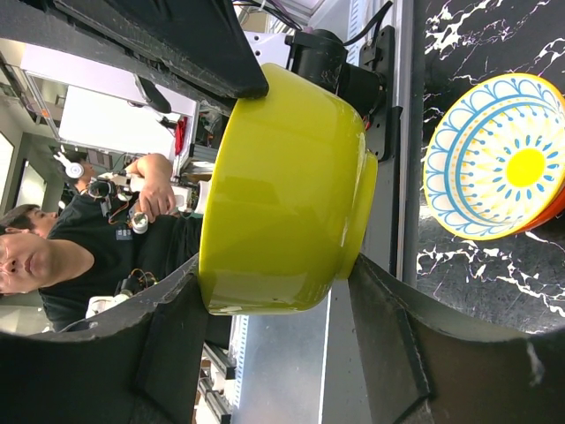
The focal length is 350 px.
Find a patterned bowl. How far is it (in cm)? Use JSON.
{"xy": [495, 161], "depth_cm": 29.2}
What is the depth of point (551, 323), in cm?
26.2
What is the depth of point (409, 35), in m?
0.46
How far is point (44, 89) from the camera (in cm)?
334.6
